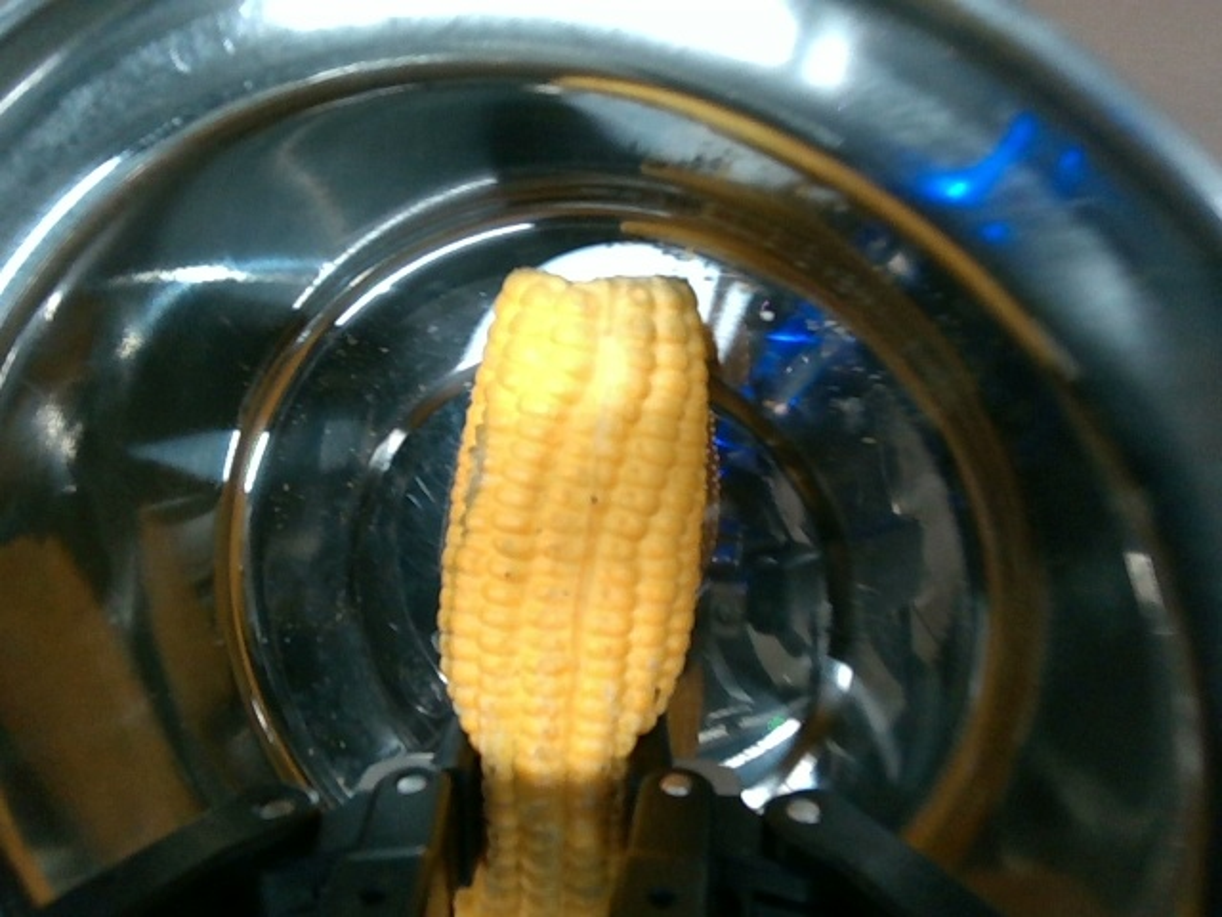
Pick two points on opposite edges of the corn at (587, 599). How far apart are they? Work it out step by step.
Real size ≈ 4.3 cm
Edge pixels: (444, 583), (692, 611)
Apparent size = sqrt((692 - 444)^2 + (611 - 583)^2) = 250 px
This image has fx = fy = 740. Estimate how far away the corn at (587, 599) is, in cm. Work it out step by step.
Distance from the camera = focal length * real size / apparent size = 740 * 4.3 / 250 = 12.7 cm
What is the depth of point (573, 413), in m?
0.12
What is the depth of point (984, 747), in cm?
15.5
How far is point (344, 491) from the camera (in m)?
0.20
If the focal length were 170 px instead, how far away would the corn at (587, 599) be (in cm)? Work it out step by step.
Distance from the camera = focal length * real size / apparent size = 170 * 4.3 / 250 = 2.9 cm
